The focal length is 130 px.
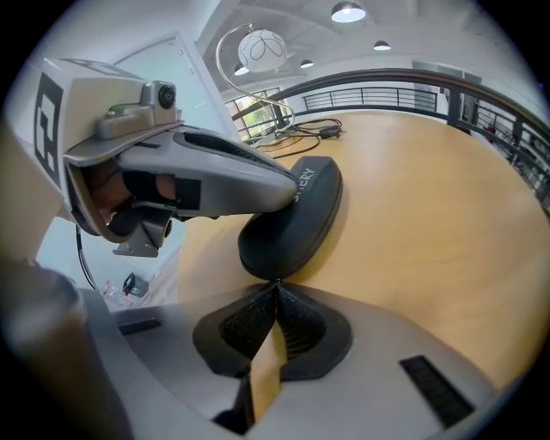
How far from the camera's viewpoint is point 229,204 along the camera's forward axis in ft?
0.291

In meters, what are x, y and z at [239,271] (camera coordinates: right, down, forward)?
(-0.041, 0.060, 0.136)

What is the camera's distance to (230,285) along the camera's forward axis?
128 mm

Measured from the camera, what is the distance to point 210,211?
0.087 metres

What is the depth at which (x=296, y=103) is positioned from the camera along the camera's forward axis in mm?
4422

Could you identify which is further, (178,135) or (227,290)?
(227,290)

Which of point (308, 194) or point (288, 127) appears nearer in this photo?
point (308, 194)

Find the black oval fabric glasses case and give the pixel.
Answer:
(296, 215)

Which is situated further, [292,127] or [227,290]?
[292,127]

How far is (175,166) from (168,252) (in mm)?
1999

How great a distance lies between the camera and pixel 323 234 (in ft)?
0.329

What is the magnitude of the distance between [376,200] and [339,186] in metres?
0.064

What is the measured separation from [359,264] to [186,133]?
19.5 cm

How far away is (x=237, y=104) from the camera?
141.53 inches

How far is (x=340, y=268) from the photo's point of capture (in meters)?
0.105

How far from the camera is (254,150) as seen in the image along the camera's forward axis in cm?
11.2

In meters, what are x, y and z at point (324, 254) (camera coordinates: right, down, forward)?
(0.047, 0.035, 0.119)

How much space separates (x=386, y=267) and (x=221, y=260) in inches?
7.04
